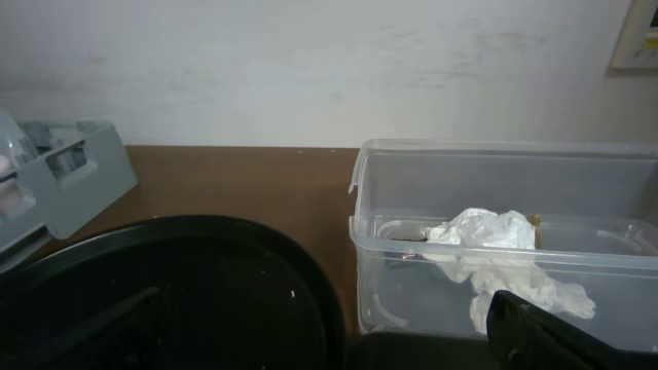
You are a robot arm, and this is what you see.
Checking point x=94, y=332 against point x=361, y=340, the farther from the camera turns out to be point x=361, y=340.
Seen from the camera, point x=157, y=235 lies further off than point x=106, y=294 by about 0.076 m.
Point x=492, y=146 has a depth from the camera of 0.363 m.
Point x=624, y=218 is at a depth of 0.375 m.
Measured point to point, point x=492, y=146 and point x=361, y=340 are 0.247 m apart.
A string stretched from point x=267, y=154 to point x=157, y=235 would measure 0.263 m.
